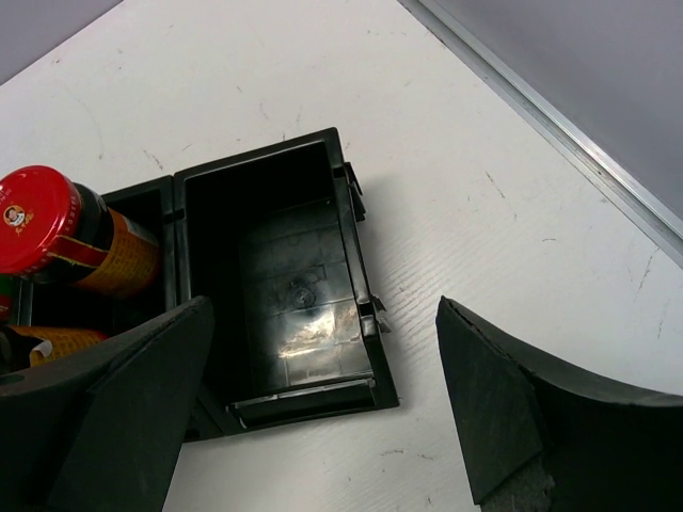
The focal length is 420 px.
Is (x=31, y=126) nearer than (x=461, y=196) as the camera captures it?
No

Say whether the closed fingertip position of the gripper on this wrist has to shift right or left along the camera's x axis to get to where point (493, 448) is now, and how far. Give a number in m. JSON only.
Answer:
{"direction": "right", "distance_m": 0.041}

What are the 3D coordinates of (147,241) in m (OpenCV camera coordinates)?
(-0.139, -0.015, 0.297)

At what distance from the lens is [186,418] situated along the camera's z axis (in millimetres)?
124

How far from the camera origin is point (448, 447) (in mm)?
277

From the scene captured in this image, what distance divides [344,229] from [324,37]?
248 millimetres

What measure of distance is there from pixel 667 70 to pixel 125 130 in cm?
45.6

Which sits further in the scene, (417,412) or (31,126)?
(31,126)

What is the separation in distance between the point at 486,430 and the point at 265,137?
33.8cm

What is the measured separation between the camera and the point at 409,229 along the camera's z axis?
1.072 feet

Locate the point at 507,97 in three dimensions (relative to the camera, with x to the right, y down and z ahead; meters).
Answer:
(0.137, -0.137, 0.344)

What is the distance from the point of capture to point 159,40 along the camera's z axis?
448mm

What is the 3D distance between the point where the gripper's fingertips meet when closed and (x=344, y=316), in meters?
0.168

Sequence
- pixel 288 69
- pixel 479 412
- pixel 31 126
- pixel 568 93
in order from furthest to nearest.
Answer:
pixel 31 126 → pixel 288 69 → pixel 568 93 → pixel 479 412

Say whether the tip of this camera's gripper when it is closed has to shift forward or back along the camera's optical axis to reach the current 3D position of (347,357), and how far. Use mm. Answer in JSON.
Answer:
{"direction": "forward", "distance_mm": 157}

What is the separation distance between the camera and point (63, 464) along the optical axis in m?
0.069

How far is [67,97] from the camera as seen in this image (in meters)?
0.452

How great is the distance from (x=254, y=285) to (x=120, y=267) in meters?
0.100

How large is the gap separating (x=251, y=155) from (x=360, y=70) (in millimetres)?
163

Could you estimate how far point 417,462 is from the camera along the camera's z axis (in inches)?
10.93

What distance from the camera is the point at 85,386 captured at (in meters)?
0.075

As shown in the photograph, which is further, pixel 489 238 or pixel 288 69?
pixel 288 69

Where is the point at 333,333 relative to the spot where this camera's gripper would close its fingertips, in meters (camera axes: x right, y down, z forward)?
(0.000, 0.037, 0.164)

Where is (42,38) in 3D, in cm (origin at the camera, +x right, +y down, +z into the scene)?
(-34.0, -25.3, 46.9)

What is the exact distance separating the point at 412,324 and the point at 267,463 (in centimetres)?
14.4

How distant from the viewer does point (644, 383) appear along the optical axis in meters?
0.263

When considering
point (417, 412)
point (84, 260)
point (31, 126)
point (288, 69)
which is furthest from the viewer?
point (31, 126)
